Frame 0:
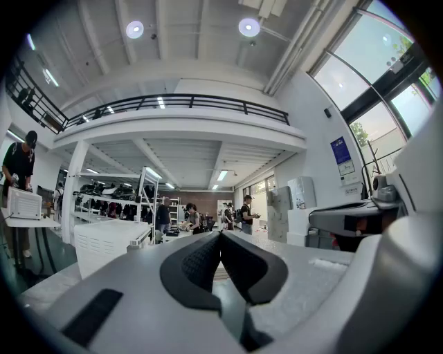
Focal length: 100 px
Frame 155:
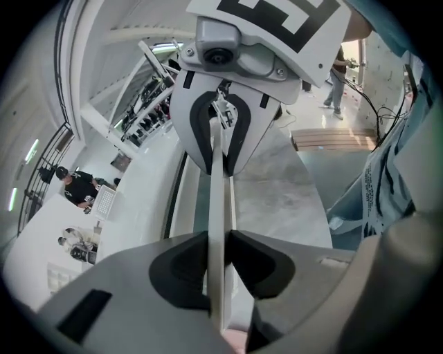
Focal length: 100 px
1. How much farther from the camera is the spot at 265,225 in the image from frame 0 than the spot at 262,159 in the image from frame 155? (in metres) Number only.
3.47
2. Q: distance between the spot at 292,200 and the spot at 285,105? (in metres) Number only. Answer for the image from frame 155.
2.90
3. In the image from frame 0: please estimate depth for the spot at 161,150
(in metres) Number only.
2.53
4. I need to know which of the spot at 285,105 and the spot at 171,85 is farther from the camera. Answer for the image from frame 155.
spot at 285,105
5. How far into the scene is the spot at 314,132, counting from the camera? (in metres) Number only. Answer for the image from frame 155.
1.18
